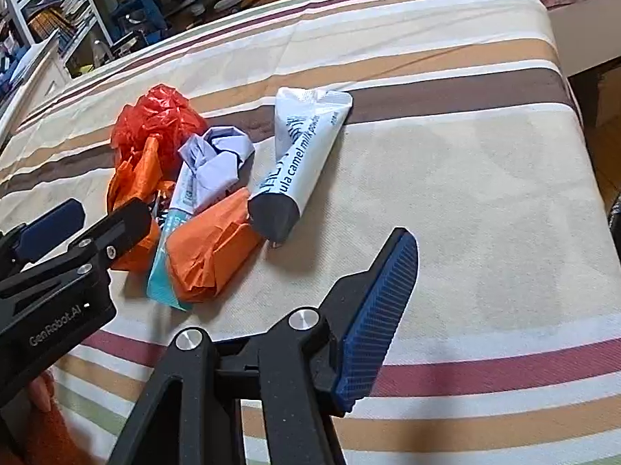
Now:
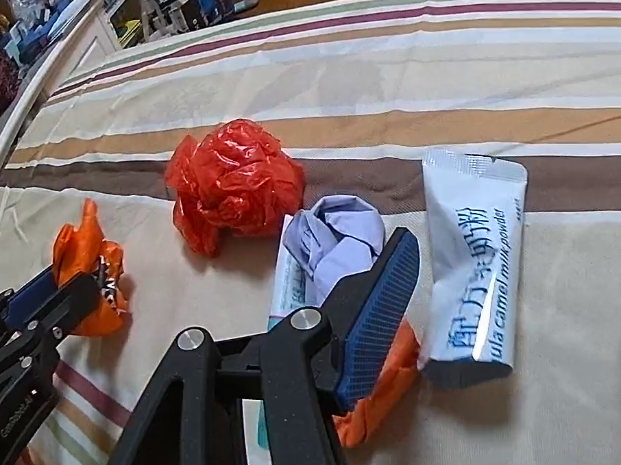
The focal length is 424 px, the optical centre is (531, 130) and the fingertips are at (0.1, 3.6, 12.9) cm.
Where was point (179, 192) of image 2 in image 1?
[119, 144]
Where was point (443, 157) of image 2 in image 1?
[291, 93]
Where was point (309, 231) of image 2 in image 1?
[197, 146]
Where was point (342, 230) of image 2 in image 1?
[221, 147]
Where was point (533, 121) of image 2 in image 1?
[368, 66]
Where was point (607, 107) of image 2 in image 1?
[428, 49]
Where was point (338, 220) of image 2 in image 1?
[219, 142]
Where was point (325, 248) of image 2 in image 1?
[207, 157]
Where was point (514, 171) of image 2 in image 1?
[341, 97]
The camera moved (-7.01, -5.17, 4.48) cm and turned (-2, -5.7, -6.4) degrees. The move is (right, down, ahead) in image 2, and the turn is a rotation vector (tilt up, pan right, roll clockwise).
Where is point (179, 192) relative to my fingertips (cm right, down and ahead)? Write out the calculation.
Same point in image 1: (119, 144)
Lens distortion: too large to triangulate
Estimated depth ~ 13.9 cm
Right of the camera ~ -15.7 cm
Down from the camera ~ 2.8 cm
Offset = (right, down, depth) - fingertips = (-15.7, 2.8, 13.9) - (0.1, 3.6, 12.9) = (-15.8, -0.8, 1.0) cm
Between the fingers? no
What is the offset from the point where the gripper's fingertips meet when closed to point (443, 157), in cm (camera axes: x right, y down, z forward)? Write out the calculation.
Same point in image 1: (291, 93)
Lens distortion: too large to triangulate
Estimated depth ~ 16.7 cm
Right of the camera = (x - centre x) * depth / focal length = (443 - 531) * 16.7 / 424 = -3.5 cm
Down from the camera = (y - centre y) * depth / focal length = (157 - 130) * 16.7 / 424 = 1.1 cm
Offset = (right, down, depth) - fingertips = (-3.5, 1.1, 16.7) - (0.1, 3.6, 12.9) = (-3.6, -2.5, 3.8) cm
Between the fingers? no
